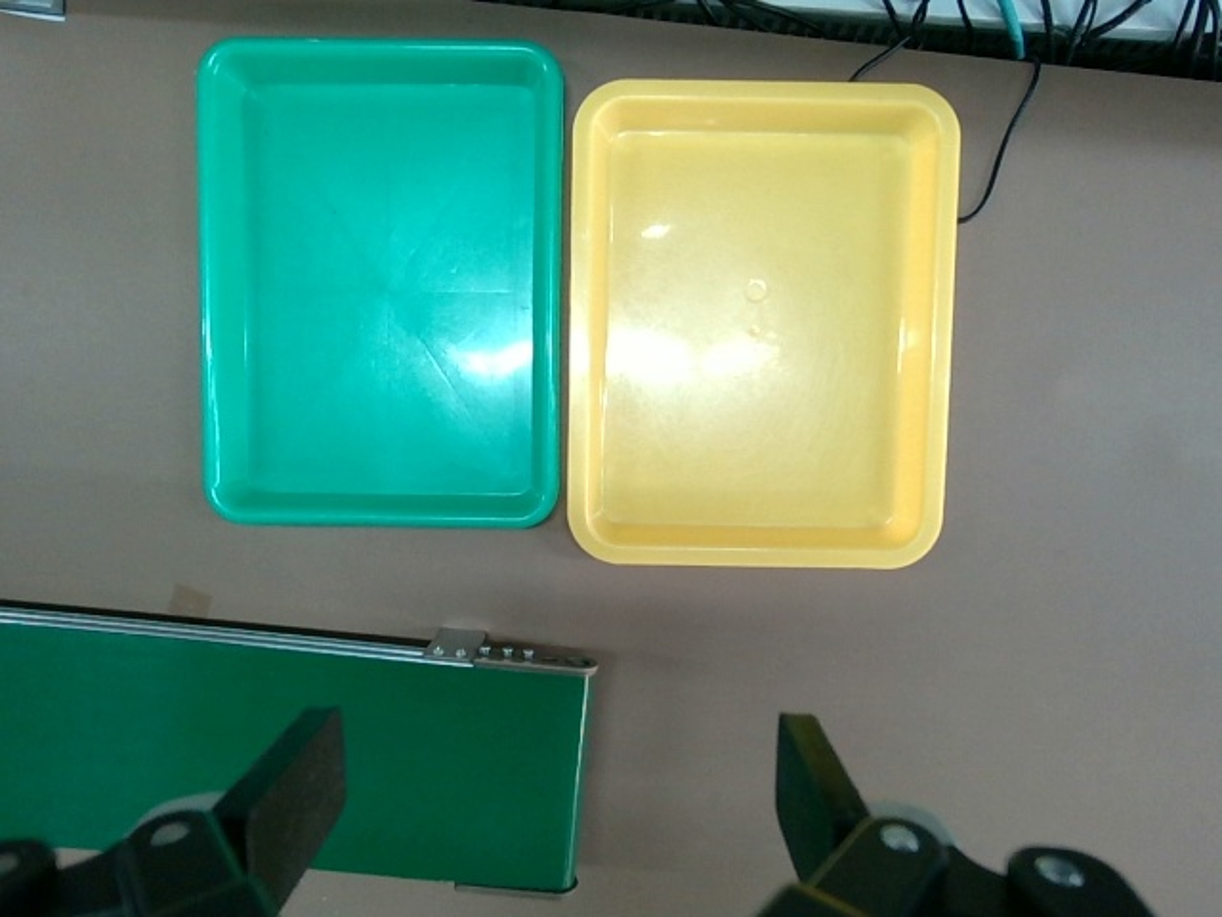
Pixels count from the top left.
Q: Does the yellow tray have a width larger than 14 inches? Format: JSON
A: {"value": false}
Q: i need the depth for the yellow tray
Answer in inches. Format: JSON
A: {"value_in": 21.1}
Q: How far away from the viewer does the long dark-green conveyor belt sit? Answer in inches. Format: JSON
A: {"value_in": 19.2}
